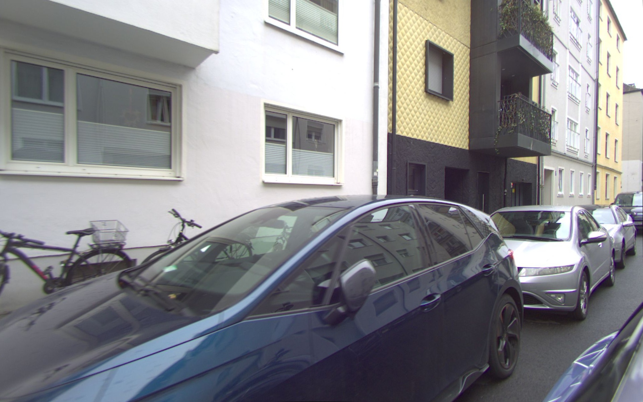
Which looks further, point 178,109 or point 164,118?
point 164,118

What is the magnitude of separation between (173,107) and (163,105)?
0.57 meters

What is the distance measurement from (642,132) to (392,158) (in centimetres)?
5156

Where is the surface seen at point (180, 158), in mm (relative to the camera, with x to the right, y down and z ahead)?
(-2055, -552, 4984)

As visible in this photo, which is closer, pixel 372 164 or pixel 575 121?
pixel 372 164

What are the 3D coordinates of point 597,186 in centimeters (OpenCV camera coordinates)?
(1977, -75, 2345)

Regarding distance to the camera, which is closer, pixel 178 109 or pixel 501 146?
pixel 178 109

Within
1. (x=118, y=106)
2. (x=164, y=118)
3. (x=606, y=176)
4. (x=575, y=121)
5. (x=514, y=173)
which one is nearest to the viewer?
(x=164, y=118)

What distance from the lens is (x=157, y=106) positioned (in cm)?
548

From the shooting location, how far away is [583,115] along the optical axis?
2082 cm

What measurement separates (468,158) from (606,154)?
23.3 m

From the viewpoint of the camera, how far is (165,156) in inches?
194

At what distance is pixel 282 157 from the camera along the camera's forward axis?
6.28 meters

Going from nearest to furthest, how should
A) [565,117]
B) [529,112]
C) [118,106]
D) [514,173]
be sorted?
1. [118,106]
2. [529,112]
3. [514,173]
4. [565,117]

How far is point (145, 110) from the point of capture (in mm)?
5709

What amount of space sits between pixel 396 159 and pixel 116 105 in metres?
6.37

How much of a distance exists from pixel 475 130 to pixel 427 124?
8.58 ft

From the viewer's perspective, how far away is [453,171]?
37.9 feet

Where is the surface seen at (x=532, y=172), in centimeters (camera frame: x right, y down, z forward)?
(970, -108, 1497)

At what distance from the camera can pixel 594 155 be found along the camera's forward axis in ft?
76.6

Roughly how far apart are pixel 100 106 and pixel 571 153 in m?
22.3

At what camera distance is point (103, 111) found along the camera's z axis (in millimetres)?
7225

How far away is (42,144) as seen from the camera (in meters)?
4.00
